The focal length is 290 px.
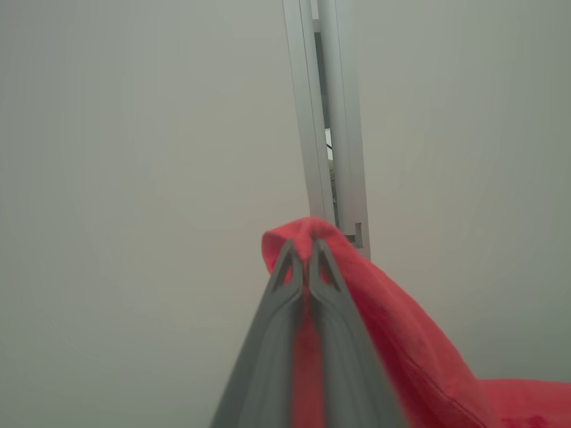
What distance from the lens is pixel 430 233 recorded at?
34.4cm

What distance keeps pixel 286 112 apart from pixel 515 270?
14.25 inches

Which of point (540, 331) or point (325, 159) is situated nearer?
point (325, 159)

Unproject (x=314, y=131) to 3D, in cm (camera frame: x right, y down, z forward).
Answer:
(3.1, -8.9, 31.0)

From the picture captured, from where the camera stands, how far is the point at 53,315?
32.1cm

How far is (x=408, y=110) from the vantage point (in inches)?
12.34

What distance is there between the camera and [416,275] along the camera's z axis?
354 millimetres

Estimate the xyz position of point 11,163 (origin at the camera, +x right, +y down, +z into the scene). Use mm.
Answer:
(-259, -48, 283)

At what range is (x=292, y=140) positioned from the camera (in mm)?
307

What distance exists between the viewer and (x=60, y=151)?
0.939ft

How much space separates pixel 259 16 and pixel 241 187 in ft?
0.553

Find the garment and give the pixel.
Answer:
(417,356)

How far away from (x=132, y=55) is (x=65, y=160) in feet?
0.389

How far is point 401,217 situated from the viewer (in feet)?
1.107

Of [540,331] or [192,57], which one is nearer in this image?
[192,57]

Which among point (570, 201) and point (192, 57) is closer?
point (192, 57)

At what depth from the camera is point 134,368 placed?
0.342m

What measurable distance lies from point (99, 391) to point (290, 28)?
0.448 m
